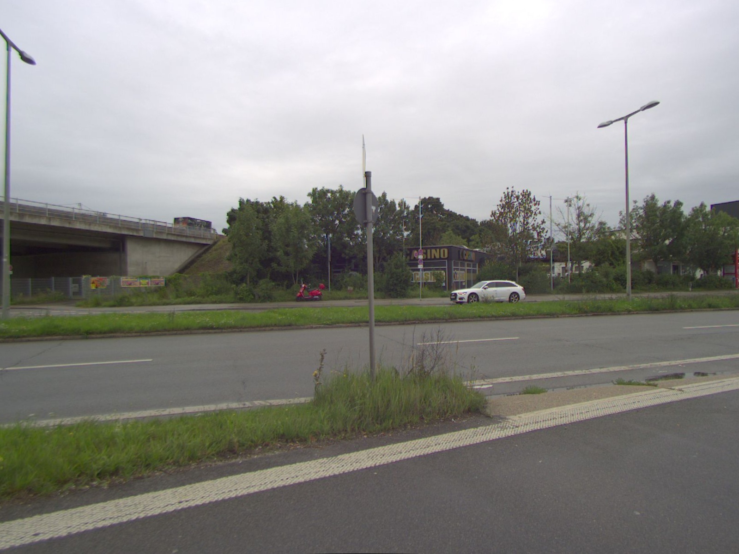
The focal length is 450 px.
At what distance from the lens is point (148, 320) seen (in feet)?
41.7

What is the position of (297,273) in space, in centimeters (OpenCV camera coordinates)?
(-655, -29, 4125)

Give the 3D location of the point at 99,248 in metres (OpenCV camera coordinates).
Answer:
(-29.06, -2.93, 48.62)

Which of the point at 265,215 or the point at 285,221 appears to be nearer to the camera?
the point at 285,221

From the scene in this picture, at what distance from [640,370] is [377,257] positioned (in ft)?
111

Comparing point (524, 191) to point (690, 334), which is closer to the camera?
point (690, 334)

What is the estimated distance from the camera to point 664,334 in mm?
11355

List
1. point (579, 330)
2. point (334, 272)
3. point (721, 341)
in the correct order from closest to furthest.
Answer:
point (721, 341) < point (579, 330) < point (334, 272)

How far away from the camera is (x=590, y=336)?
1129cm

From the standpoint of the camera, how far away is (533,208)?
3774cm

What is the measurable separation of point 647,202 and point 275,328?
4438 cm

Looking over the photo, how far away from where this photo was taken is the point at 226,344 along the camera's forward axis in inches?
404

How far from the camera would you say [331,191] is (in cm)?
4051

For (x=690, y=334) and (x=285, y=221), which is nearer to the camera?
(x=690, y=334)

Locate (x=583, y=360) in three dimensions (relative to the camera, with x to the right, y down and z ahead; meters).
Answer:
(3.94, 1.49, 8.42)

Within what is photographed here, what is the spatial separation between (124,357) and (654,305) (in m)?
19.4

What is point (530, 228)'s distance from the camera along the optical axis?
37712 millimetres

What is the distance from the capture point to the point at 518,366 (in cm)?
793

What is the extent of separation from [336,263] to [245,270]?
15.9 metres

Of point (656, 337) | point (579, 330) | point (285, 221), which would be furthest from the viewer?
point (285, 221)

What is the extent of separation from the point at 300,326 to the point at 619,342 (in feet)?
27.5

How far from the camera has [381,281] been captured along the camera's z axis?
112 ft

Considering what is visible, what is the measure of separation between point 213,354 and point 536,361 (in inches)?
248
